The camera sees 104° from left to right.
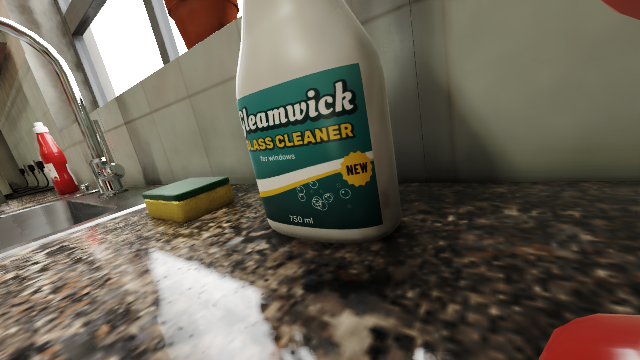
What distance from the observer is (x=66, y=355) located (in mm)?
110

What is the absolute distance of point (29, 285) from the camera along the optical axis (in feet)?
0.615

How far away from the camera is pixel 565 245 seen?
0.379ft

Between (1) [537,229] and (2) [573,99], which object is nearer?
(1) [537,229]

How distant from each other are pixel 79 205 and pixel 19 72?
3.089 feet

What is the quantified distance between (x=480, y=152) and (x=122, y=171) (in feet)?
2.055

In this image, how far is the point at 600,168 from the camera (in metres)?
0.167

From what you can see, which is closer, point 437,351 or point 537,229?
point 437,351

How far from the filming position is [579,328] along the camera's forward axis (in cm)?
3.6

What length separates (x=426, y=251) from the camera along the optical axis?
0.132 metres

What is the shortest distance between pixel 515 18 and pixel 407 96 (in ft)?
0.273

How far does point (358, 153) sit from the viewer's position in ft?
0.436

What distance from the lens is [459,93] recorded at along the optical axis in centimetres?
19.9

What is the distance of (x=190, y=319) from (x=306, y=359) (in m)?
0.064

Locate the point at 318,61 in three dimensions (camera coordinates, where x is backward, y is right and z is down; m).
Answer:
(-0.125, -0.001, -0.059)

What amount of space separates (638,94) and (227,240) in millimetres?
283

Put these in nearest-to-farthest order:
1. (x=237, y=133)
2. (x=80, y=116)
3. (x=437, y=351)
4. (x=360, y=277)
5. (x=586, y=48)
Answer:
(x=437, y=351) → (x=360, y=277) → (x=586, y=48) → (x=237, y=133) → (x=80, y=116)

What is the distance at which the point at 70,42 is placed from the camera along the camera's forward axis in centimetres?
97.7

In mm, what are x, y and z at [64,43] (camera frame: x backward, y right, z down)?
(-967, -985, -526)

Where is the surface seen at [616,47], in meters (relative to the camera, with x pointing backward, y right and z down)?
(-0.148, 0.175, -0.078)

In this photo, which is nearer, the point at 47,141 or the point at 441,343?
the point at 441,343

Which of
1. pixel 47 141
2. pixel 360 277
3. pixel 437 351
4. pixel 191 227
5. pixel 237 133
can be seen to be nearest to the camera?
pixel 437 351

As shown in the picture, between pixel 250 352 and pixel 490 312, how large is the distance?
8.8cm
